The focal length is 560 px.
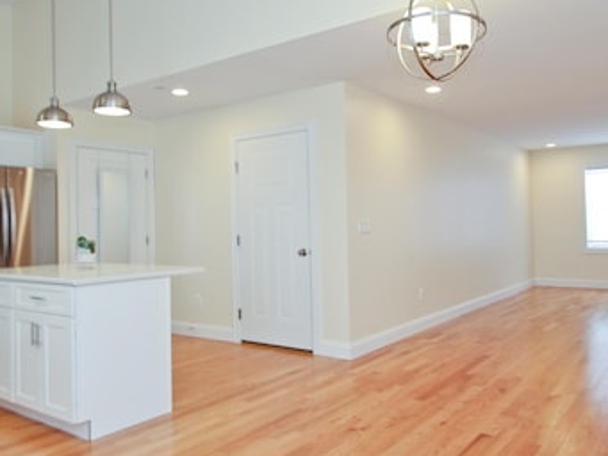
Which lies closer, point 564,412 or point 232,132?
point 564,412

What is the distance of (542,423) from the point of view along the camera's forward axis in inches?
120

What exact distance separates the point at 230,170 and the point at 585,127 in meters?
4.62

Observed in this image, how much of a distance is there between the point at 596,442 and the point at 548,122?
472 cm

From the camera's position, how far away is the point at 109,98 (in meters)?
3.58

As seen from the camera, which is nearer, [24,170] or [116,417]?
[116,417]

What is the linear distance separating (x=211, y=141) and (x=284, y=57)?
1.89 meters

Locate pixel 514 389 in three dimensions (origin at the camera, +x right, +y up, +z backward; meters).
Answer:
(1.41, -1.07, -3.67)

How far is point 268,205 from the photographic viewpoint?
17.2 ft

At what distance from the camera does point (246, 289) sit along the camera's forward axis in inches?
214

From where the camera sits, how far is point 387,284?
517 cm

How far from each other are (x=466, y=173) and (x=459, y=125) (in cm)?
61

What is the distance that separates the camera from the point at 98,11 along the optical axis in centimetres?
509

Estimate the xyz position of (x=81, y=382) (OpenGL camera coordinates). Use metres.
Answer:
(-1.16, -0.81, -3.05)

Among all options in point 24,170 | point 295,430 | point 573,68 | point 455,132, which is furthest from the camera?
point 455,132

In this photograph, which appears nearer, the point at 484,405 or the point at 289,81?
the point at 484,405

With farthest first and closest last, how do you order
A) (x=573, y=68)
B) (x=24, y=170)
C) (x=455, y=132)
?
(x=455, y=132), (x=24, y=170), (x=573, y=68)

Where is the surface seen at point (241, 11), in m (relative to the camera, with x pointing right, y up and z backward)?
(-0.43, 1.54, -3.96)

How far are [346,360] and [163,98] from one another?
2897 millimetres

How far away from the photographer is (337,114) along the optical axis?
15.5 ft

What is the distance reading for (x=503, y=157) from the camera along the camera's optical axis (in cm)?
797

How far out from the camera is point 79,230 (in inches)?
225

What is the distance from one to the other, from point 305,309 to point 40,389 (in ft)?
7.45
